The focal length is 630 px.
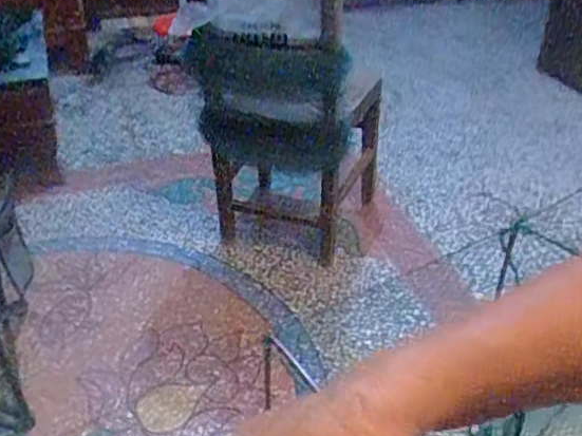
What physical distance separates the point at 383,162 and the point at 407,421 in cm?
209.1

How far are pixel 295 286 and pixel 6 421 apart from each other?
2.594ft

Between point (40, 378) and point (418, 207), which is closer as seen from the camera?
point (40, 378)

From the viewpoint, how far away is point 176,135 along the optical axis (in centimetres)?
231.0

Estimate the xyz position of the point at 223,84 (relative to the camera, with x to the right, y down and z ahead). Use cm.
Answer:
(-17.9, -35.2, 167.3)

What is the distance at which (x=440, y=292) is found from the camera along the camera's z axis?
5.732ft

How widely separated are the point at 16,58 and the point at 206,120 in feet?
2.02

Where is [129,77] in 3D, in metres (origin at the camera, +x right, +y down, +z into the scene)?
(-0.677, -0.589, 2.648)

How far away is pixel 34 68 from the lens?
1.91m

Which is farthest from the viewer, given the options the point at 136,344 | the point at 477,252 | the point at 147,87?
the point at 147,87

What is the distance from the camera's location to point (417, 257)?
6.295 feet

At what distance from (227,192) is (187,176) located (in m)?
0.39

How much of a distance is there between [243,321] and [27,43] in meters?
1.08

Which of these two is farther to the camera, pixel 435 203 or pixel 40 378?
pixel 435 203

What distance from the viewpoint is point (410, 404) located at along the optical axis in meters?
0.26

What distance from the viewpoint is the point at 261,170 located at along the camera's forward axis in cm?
195.1

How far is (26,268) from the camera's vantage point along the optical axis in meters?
1.52

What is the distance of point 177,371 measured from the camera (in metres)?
1.50

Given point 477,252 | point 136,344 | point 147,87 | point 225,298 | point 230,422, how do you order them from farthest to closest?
point 147,87
point 477,252
point 225,298
point 136,344
point 230,422

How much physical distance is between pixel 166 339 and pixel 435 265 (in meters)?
0.79

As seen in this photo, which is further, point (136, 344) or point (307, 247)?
point (307, 247)

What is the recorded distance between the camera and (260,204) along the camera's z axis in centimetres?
188.1

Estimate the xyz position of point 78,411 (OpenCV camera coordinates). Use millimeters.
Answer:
(-475, 433, 1416)
